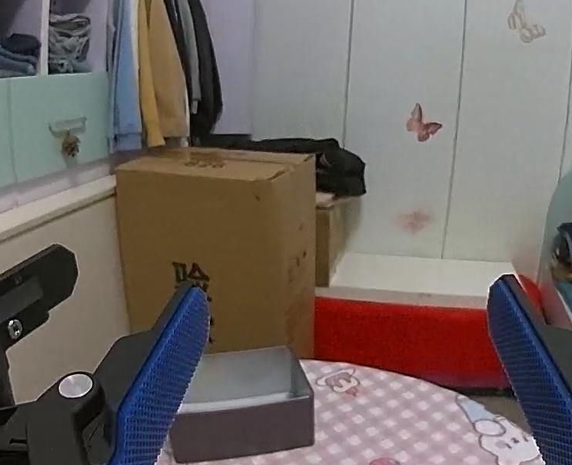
Which is farther from the spot the photo was taken from, the spot at pixel [272, 382] or the spot at pixel [176, 1]? Tell me briefly.
The spot at pixel [176, 1] is deeper.

Which is farther from the spot the photo was taken from, the spot at pixel [260, 281] or the spot at pixel [413, 86]? Tell me briefly.
The spot at pixel [413, 86] is deeper.

Which is farther from the spot the photo was taken from, the spot at pixel [443, 20] or the spot at pixel [118, 81]? Tell me briefly.
The spot at pixel [443, 20] is deeper.

Has the spot at pixel [113, 295] got more than 2 m of space between it and the camera? True or false?
false

Taking depth into account, what's the distance between the spot at pixel [118, 81] and the spot at pixel [443, 20]? Give it in metres. Tell me briefly.
Just about 1.08 m.

What's the 3D distance the spot at pixel [113, 295] to the spot at pixel [260, 281]? Give it in metres. Tell me briefly.
I get 0.42 m.

